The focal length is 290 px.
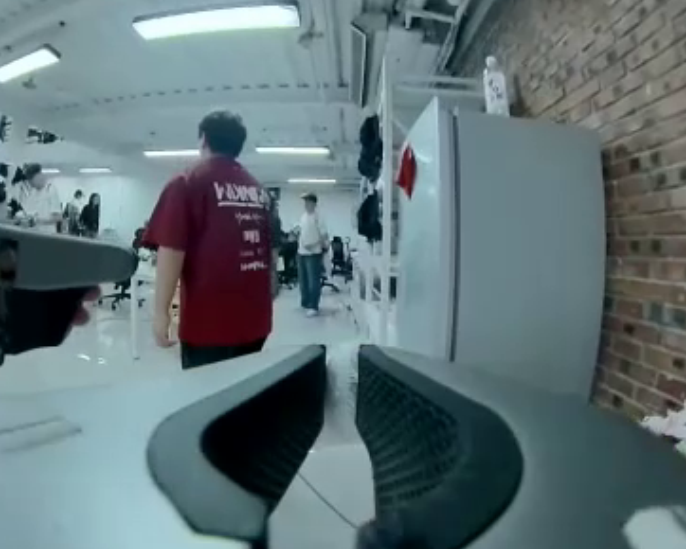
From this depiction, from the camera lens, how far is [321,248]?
3.828m

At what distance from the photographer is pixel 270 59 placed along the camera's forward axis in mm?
2151

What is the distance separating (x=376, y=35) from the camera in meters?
1.480

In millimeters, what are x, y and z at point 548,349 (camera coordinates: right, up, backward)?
(532, -220, -668)

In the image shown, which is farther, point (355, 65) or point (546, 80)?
point (355, 65)

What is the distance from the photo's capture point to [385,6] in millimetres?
1425

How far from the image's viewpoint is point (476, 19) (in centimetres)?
117.6

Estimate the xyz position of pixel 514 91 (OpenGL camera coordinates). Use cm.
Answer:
(82.1, 81.2, -102.1)

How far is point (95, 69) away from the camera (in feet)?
6.330

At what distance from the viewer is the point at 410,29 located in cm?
133.8

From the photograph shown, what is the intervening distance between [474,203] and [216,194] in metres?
0.820

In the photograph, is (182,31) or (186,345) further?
(182,31)

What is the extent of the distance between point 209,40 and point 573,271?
9.601ft

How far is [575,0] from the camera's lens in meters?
0.509

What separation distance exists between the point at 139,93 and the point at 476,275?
4140 millimetres

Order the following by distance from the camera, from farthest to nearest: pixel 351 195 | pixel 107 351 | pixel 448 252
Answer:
pixel 351 195 > pixel 107 351 > pixel 448 252

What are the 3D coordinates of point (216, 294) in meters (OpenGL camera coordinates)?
(-0.429, -0.080, -0.945)

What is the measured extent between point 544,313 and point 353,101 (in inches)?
105.69

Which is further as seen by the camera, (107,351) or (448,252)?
(107,351)

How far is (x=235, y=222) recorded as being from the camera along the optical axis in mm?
966

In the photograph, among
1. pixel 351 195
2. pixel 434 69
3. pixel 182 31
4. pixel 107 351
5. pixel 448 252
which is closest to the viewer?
pixel 448 252

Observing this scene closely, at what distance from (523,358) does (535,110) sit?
974 mm

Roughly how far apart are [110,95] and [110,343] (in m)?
3.049
